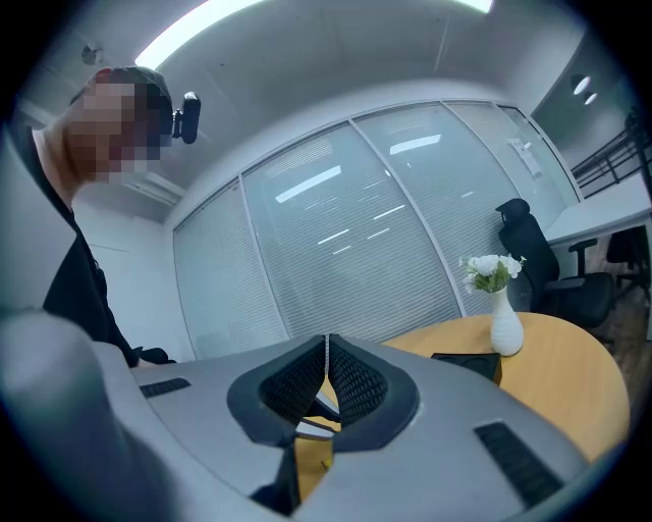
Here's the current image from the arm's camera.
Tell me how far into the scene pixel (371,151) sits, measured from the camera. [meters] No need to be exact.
1.00
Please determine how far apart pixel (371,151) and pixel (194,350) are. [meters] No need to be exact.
2.34
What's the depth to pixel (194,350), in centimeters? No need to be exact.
108
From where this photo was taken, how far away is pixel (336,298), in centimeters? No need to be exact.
93
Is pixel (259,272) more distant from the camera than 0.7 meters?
yes
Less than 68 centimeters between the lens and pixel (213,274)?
no
